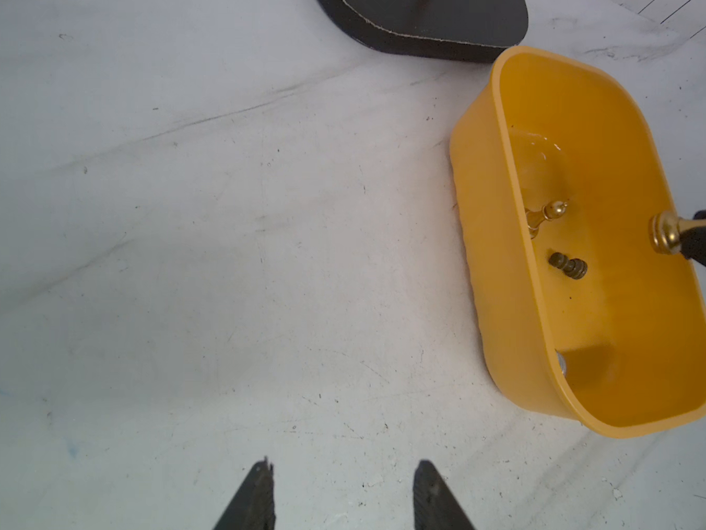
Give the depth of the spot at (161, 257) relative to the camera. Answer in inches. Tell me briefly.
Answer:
In camera coordinates, the spot at (161, 257) has a depth of 7 inches.
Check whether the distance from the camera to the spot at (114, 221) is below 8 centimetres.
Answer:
no
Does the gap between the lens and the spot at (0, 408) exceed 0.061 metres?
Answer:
yes
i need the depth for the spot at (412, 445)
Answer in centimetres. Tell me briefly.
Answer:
From the viewpoint of this photo, the spot at (412, 445) is 22 centimetres away.
